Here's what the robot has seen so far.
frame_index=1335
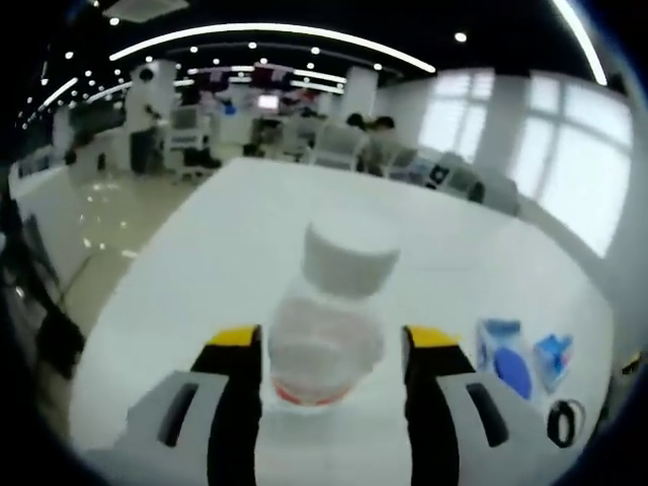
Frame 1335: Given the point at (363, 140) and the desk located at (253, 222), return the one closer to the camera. The desk located at (253, 222).
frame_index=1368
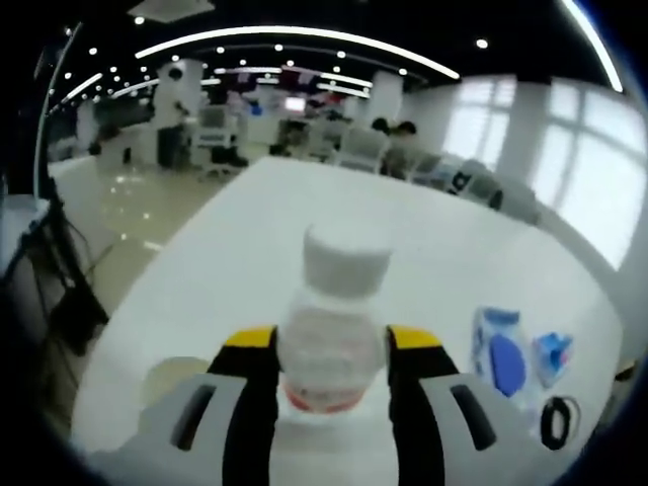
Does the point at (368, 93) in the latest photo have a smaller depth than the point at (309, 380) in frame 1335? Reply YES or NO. NO.
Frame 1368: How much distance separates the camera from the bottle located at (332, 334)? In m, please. Approx. 0.08 m.
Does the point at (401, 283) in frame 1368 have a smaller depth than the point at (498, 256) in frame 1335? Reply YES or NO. YES.
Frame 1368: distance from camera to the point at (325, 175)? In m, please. Approx. 0.75 m.
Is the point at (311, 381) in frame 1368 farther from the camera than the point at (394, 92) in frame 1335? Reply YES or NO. NO.
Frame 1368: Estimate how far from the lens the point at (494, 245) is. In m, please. Approx. 0.56 m.
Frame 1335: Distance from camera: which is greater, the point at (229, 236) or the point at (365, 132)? The point at (365, 132).
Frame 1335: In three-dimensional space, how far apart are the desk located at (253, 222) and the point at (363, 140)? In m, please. Approx. 2.06 m.
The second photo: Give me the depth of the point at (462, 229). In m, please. Approx. 0.61 m.
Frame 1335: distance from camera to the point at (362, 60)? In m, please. Approx. 3.70 m.
